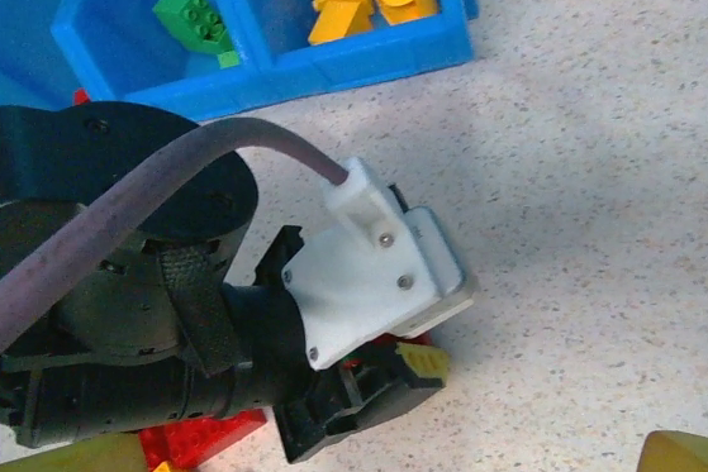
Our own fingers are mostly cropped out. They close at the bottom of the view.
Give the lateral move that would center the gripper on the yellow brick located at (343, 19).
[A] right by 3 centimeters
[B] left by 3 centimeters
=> B
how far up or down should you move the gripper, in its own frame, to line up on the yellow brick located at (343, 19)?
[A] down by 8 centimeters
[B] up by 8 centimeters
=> B
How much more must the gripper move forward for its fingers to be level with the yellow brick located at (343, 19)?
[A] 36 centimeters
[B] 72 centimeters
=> A
